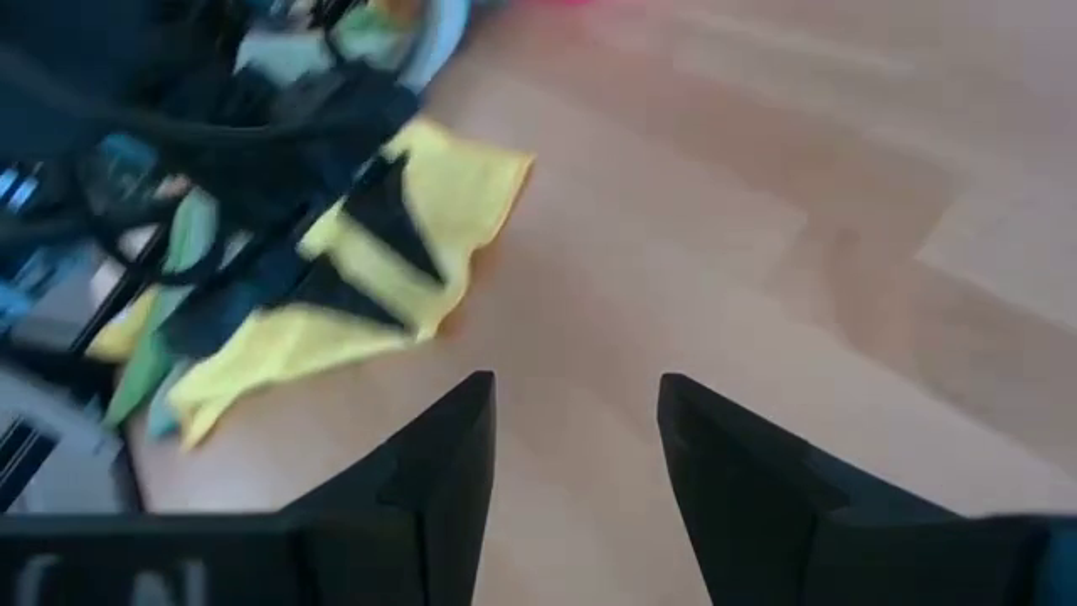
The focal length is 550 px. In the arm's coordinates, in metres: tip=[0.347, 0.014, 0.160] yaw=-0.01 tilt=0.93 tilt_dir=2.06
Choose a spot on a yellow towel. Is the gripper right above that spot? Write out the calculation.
Yellow towel: pixel (465, 175)
Where the gripper would land: (768, 477)
Offset right in the image ≈ -0.175 m
Offset up in the image ≈ 0.223 m
Image right, in the arm's axes = (cos(yaw), sin(yaw)) = (cos(-0.01), sin(-0.01)) = (1.000, -0.010)
Image up, in the arm's axes = (-sin(yaw), cos(yaw)) = (0.010, 1.000)
Move = offset right · image right + offset up · image up = -0.175 · (1.000, -0.010) + 0.223 · (0.010, 1.000) = (-0.173, 0.225) m
New position = tip + move = (0.347, 0.014) + (-0.173, 0.225) = (0.174, 0.239) m
Distance to move = √((-0.173)² + 0.225²) = 0.284 m
Lined up (within 0.02 m)? 0.284 ≥ 0.02, so no
